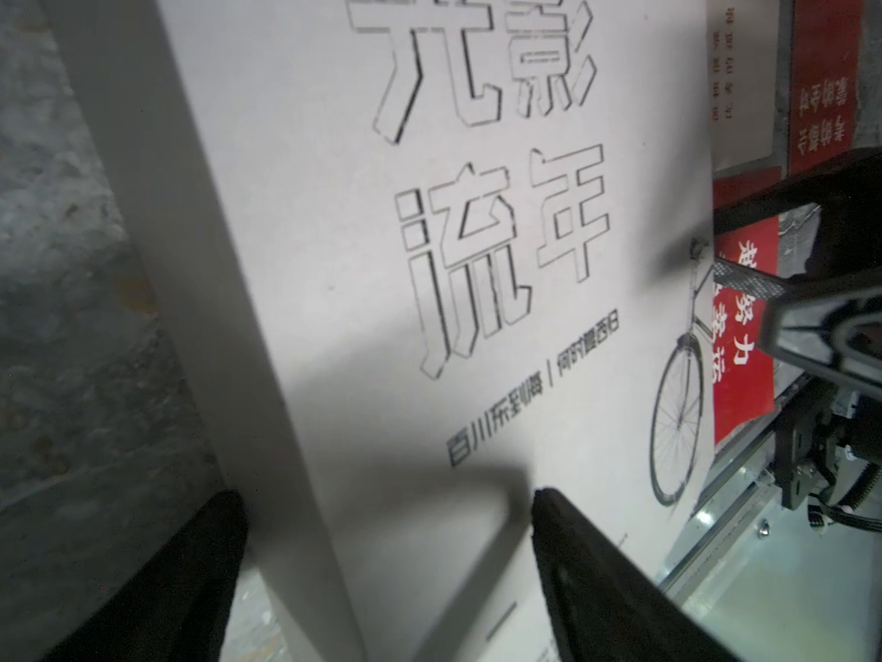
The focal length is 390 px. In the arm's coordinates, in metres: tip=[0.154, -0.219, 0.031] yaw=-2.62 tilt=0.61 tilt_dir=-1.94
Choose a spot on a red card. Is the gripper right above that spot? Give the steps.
Red card: pixel (810, 119)
Spot straight below the gripper: (393, 515)
Gap right in the picture ≈ 0.307 m
Gap up in the picture ≈ 0.135 m
Picture right, in the arm's axes = (cos(yaw), sin(yaw)) = (cos(-2.62), sin(-2.62)) = (-0.867, -0.498)
Picture up, in the arm's axes = (-sin(yaw), cos(yaw)) = (0.498, -0.867)
Move = gap right × picture right + gap up × picture up = 0.307 × (-0.867, -0.498) + 0.135 × (0.498, -0.867) = (-0.199, -0.270) m
New position = tip + move = (0.154, -0.219) + (-0.199, -0.270) = (-0.045, -0.489) m
Length of the move = √((-0.199)² + (-0.270)²) = 0.335 m
Lined up (within 0.02 m)? 0.335 ≥ 0.02, so no
